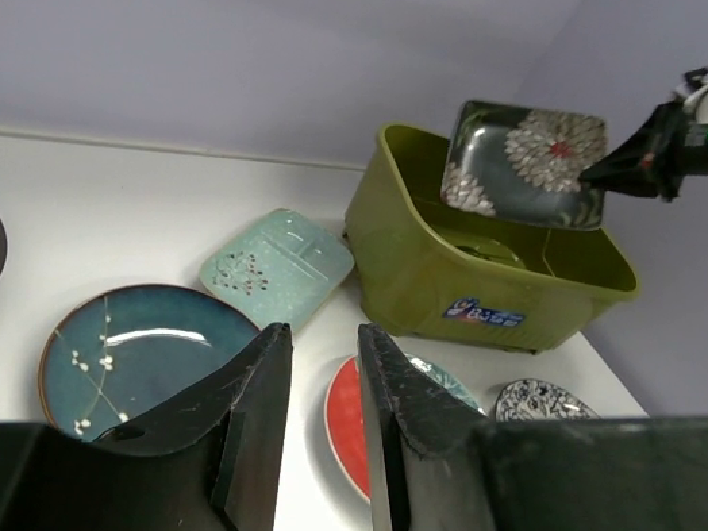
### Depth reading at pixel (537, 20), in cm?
I'd say 89.9 cm.

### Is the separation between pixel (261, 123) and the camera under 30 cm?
No.

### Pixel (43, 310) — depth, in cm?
I'd say 47.9 cm.

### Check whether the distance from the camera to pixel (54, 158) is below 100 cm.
Yes.

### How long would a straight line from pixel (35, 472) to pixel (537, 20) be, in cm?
Looks like 101.9 cm.

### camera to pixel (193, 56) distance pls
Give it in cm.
About 67.9 cm from the camera.

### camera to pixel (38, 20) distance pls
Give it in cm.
Roughly 56.9 cm from the viewpoint.

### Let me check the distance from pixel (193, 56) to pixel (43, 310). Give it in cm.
Approximately 37.9 cm.

